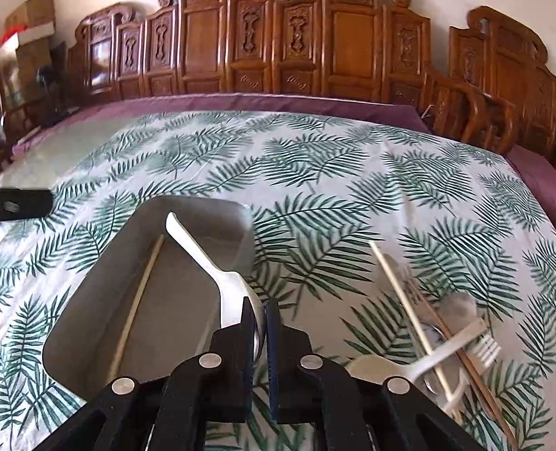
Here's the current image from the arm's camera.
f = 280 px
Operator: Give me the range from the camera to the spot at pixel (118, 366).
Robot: 18.2 cm
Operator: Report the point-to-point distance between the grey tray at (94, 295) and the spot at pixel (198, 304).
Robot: 9.5 cm
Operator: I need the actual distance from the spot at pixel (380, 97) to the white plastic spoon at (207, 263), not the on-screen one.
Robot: 119.2 cm
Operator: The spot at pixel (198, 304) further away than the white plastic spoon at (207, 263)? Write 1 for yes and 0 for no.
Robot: 1
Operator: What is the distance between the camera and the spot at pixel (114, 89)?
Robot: 129.3 cm
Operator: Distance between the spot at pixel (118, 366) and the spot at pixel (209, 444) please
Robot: 10.0 cm
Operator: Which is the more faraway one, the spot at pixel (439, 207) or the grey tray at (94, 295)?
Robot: The spot at pixel (439, 207)
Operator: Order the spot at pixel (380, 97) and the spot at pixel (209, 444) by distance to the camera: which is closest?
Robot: The spot at pixel (209, 444)
